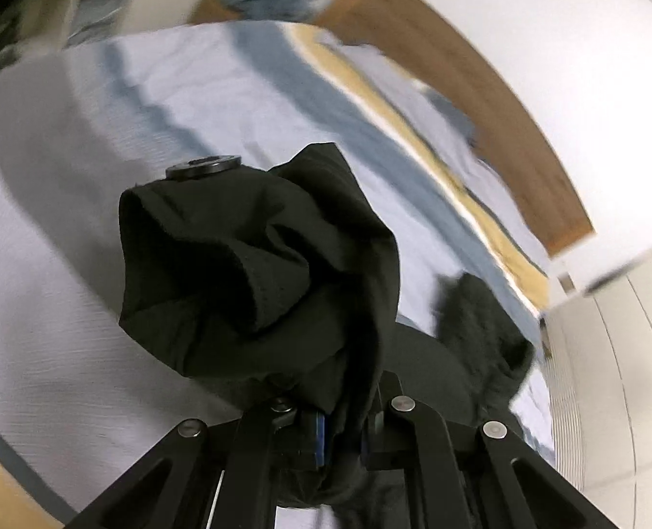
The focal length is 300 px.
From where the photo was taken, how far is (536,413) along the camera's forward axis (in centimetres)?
68.0

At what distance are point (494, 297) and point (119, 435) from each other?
2.520ft

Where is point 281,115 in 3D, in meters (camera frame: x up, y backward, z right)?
(0.301, -0.545, -0.092)

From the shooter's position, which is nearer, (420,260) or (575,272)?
(420,260)

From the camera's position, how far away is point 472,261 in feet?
2.761

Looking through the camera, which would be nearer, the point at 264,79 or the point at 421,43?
the point at 264,79

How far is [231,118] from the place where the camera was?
17.27 inches

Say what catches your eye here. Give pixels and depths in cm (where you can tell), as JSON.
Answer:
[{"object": "jacket", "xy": [481, 325], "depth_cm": 51.3}, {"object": "dark snap button", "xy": [203, 165]}, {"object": "sleeve cuff", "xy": [249, 268]}]

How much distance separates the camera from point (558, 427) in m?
1.087

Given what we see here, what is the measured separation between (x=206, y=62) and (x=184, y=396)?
0.577m

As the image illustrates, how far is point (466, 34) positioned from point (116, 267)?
5.309 ft

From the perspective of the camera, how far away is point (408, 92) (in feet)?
3.612

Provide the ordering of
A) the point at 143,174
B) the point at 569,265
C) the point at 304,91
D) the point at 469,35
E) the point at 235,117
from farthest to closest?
the point at 569,265, the point at 469,35, the point at 304,91, the point at 235,117, the point at 143,174

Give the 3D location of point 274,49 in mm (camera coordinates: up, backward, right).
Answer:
(618, -682, -154)

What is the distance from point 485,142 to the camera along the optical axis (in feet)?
4.179

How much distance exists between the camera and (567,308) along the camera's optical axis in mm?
1565

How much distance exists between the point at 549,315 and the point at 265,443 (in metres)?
2.311

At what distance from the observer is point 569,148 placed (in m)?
1.091
